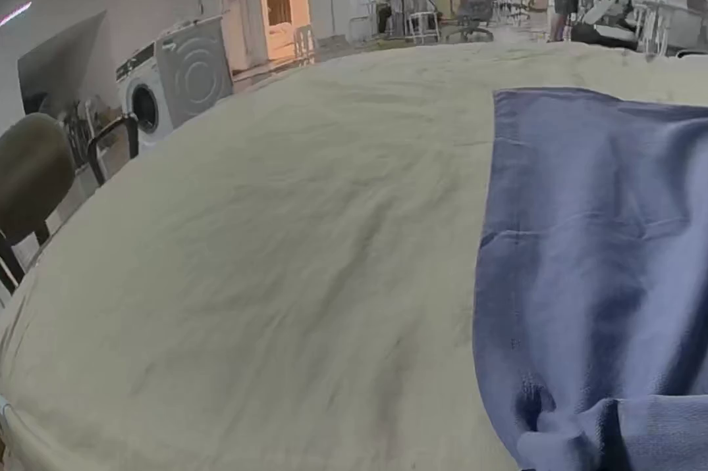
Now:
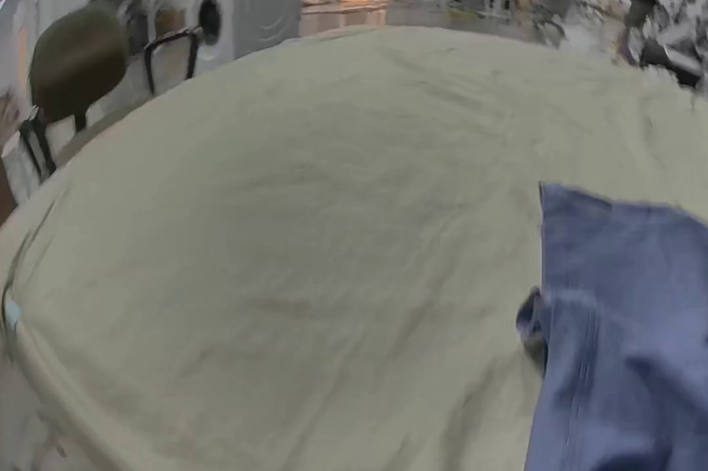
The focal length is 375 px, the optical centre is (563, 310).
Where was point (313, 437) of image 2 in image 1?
[244, 414]
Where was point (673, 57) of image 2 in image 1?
[604, 32]
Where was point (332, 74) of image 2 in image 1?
[262, 113]
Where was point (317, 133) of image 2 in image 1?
[249, 160]
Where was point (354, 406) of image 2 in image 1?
[283, 375]
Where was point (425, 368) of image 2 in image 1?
[354, 321]
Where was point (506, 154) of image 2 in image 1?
[431, 128]
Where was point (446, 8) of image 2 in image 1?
[373, 42]
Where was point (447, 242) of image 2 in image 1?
[374, 208]
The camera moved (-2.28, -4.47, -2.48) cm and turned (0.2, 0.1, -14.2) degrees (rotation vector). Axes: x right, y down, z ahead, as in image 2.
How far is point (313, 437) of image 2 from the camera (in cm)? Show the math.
Match in image 1: (244, 414)
Lens distortion: too large to triangulate
Estimated depth ≈ 13.1 cm
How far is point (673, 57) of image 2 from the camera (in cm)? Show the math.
Match in image 1: (604, 32)
Lens distortion: too large to triangulate
Estimated depth ≈ 317.0 cm
